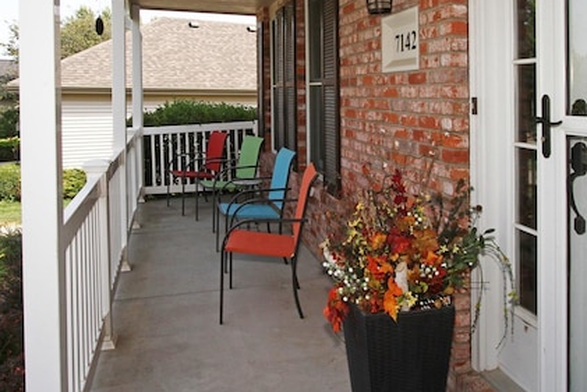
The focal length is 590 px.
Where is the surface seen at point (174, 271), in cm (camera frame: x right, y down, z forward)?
(-93, 59, 471)

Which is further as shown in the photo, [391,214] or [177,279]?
[177,279]

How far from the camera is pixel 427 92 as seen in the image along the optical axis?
2804 mm

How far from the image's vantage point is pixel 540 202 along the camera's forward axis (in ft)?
6.60

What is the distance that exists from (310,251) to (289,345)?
194 centimetres

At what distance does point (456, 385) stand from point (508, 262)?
1.99 ft

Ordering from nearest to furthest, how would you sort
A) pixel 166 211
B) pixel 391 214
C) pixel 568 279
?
1. pixel 568 279
2. pixel 391 214
3. pixel 166 211

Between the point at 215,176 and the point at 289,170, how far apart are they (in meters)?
1.57

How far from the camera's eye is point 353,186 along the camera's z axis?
410 centimetres

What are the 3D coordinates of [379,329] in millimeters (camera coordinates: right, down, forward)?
(312, 479, 2151)

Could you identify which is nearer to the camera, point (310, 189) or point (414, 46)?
point (414, 46)

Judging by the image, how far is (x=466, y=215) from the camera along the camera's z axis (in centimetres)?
244

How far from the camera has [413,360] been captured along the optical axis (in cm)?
218

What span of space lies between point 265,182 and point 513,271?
455 cm

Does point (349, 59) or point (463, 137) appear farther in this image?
point (349, 59)

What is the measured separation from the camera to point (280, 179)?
5011 mm

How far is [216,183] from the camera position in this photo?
645 centimetres

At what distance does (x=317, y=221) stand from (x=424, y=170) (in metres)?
2.23

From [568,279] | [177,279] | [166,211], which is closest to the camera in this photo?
[568,279]

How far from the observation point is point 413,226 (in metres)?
2.24

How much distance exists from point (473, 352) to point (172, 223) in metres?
4.45

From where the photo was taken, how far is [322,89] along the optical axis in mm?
4860

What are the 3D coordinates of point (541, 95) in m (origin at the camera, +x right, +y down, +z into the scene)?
(0.84, -0.34, 1.96)
